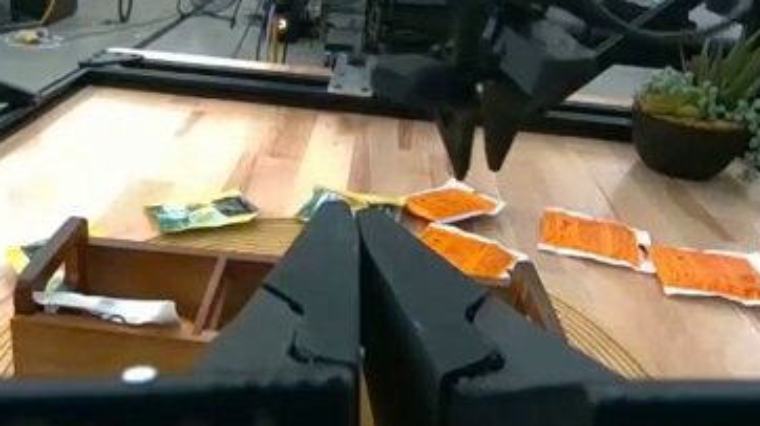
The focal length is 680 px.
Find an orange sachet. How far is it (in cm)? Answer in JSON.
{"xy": [454, 206], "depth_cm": 60.7}
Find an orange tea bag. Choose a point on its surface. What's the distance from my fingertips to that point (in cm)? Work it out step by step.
Where the fingertips would meet: pixel (362, 237), depth: about 11.0 cm
Orange tea bag: pixel (590, 238), depth: about 57.4 cm
Forward = object depth - fingertip depth = 57.4 - 11.0 = 46.4 cm
Right of the fingertips: about 23.7 cm
Down from the fingertips: about 8.2 cm
Total distance = sqrt(forward^2 + right^2 + down^2) = sqrt(46.4^2 + 23.7^2 + 8.2^2) = 52.7 cm
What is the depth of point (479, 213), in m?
0.602
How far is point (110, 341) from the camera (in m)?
0.306
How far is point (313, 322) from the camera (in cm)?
6.8
